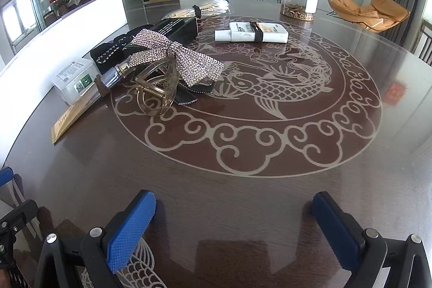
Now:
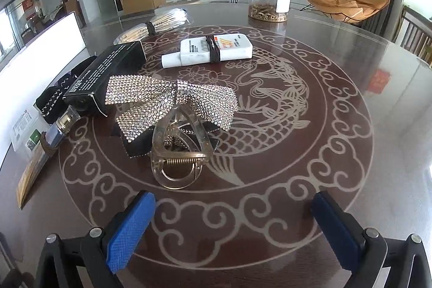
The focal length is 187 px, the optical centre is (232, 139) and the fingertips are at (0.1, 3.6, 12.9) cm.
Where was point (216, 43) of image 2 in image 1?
[259, 27]
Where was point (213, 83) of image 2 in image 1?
[257, 55]
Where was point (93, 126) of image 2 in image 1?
[150, 75]
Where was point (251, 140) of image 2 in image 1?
[290, 93]
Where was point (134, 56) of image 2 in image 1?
[190, 29]
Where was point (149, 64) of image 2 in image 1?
[200, 38]
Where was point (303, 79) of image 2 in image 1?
[327, 62]
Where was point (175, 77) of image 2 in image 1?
[226, 49]
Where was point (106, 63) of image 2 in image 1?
[167, 29]
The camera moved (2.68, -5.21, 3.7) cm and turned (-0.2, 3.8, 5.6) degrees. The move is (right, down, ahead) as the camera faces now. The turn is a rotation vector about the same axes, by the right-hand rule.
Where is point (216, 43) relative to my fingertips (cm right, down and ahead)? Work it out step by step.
Match in image 1: (259, 27)
Lens distortion: too large to triangulate
Estimated depth: about 20.4 cm
Right of the camera: about -2.0 cm
Down from the camera: about -11.6 cm
From the fingertips = (right, down, depth) - fingertips = (-2.0, -11.6, 20.4) - (0.1, 3.6, 12.9) = (-2.1, -15.2, 7.5) cm
Would the fingertips close on that exact spot? no
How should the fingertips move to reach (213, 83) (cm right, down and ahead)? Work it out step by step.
Match in image 1: (257, 55)
Lens distortion: too large to triangulate
Estimated depth: about 18.5 cm
Right of the camera: about -2.0 cm
Down from the camera: about -5.8 cm
From the fingertips = (right, down, depth) - fingertips = (-2.0, -5.8, 18.5) - (0.1, 3.6, 12.9) = (-2.1, -9.4, 5.6) cm
Would the fingertips close on that exact spot? no
